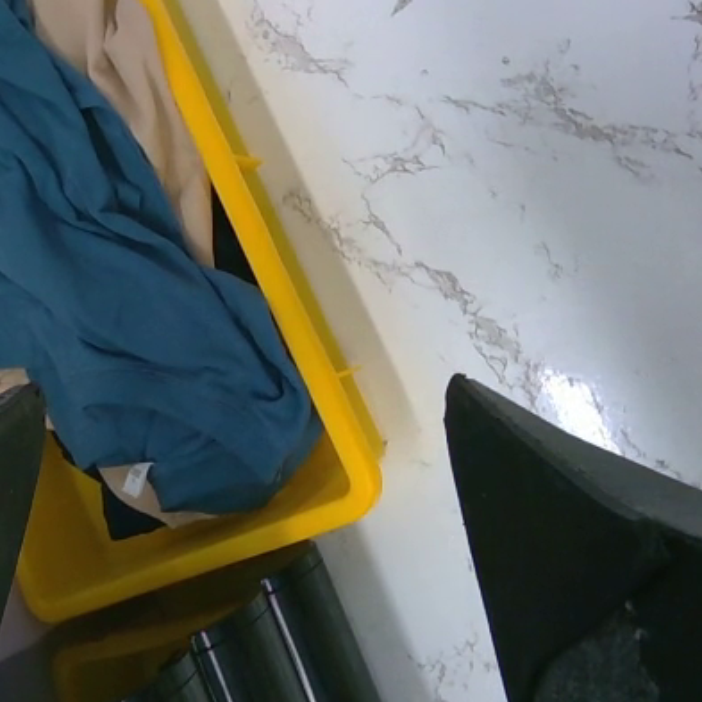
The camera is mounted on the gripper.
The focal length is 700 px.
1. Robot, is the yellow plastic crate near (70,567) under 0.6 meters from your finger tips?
Yes
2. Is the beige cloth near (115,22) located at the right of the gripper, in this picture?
No
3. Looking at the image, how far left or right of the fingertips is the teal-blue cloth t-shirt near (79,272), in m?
Left: 0.084 meters
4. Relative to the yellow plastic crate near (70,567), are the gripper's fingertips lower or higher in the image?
Higher
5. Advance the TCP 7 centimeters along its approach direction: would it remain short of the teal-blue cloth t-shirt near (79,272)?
Yes
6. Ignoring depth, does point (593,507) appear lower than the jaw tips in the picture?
Yes
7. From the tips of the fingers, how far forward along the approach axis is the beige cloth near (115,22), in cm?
26.3 centimeters
